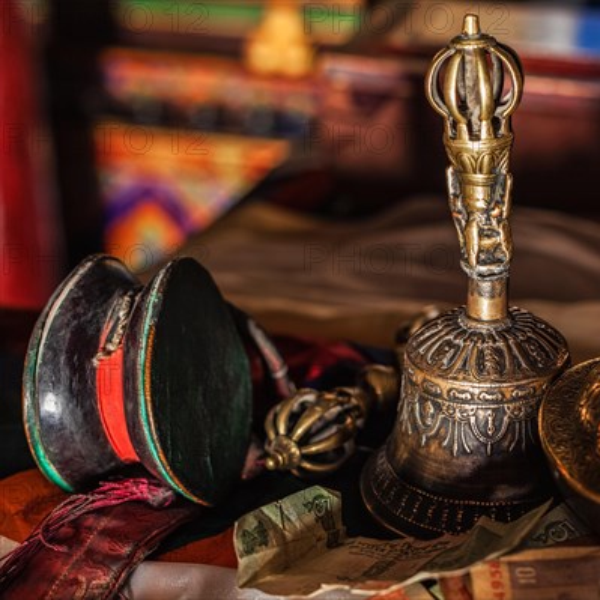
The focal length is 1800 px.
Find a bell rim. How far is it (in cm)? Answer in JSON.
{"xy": [424, 496], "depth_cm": 65.1}
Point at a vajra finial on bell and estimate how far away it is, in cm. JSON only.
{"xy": [480, 157], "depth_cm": 62.3}
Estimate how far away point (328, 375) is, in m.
0.783
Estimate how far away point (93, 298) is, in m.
0.670
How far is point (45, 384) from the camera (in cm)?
65.6
